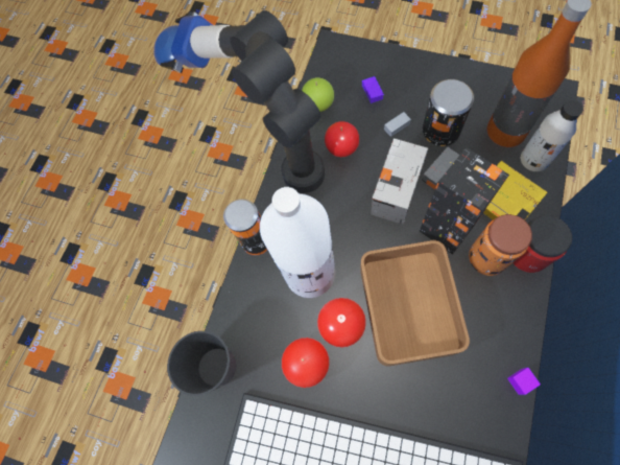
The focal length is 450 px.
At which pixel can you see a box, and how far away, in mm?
(398, 181), 763 mm

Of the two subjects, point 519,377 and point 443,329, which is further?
point 443,329

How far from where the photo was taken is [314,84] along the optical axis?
0.864 meters

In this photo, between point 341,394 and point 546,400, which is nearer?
point 341,394

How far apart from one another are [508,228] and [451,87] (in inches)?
10.88

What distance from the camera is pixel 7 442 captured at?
1345 millimetres

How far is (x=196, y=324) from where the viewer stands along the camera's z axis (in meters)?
1.414

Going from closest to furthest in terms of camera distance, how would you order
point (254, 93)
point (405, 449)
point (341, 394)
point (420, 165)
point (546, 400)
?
point (254, 93)
point (405, 449)
point (341, 394)
point (420, 165)
point (546, 400)

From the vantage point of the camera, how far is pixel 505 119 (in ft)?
2.578

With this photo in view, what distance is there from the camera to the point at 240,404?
0.720m

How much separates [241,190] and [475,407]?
107.8cm

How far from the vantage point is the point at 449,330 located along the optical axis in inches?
29.06

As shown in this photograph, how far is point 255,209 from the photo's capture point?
703 mm

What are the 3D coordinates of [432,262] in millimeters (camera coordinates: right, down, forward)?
(214, 53, 780)

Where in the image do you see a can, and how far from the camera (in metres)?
(447,112), 0.761 metres

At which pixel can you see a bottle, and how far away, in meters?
[537, 77], 0.673 meters

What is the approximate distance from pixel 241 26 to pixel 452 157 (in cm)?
42.6

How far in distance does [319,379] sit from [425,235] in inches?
12.22

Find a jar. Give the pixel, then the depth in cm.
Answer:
(545,243), 67.9 cm

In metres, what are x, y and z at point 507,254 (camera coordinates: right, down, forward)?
(0.293, 0.033, 0.658)

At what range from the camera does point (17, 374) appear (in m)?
1.411
